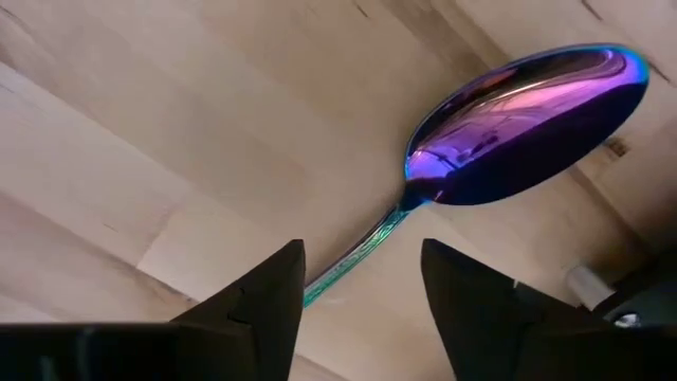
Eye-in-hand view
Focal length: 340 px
| Hand cam up/down from the gripper axis for the iridescent spoon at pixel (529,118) | up |
| side shift to align with the iridescent spoon (millimetres; positive means right) | 48 |
| TCP approach distance the iridescent spoon (millimetres) | 8 |
